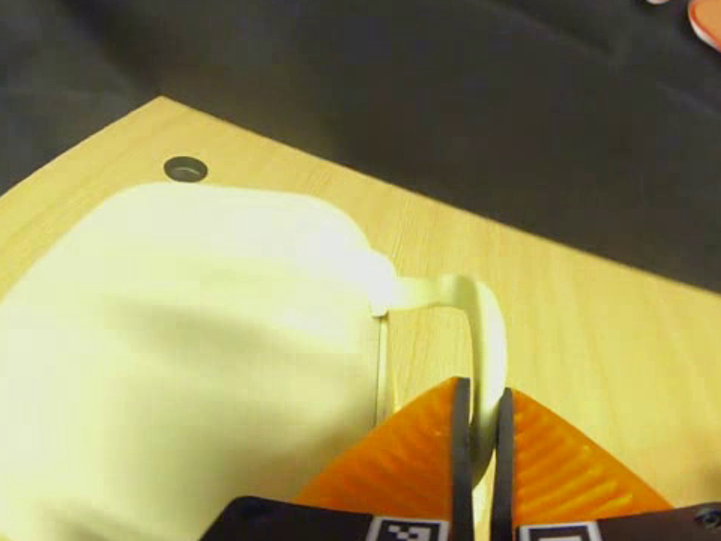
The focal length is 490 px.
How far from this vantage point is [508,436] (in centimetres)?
11.5

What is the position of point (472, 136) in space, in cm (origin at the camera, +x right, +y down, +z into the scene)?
(14.2, -19.7, 58.7)

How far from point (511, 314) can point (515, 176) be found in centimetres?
21.7

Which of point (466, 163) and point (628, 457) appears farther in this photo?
point (466, 163)

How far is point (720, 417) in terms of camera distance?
48.0cm

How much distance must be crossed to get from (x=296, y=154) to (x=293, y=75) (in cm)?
14.6

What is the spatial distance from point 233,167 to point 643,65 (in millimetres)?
556

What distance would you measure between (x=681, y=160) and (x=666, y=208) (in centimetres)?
9.4

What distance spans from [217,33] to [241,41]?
0.040m

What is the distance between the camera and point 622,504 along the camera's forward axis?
0.078m

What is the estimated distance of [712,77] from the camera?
1.329ft

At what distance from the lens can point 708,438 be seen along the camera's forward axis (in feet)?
1.478

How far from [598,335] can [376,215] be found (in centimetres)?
34.8

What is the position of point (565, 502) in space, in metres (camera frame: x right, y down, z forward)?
(0.038, 0.058, 0.084)

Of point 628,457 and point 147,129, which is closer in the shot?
point 628,457

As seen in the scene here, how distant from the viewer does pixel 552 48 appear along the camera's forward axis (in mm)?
469

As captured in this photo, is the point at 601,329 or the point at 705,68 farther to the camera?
the point at 601,329

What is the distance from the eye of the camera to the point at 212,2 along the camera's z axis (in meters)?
0.520

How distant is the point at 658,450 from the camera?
17.04 inches

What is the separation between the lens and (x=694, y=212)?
0.553 m

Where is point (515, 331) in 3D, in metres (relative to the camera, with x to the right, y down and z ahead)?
(0.179, 0.086, 0.545)
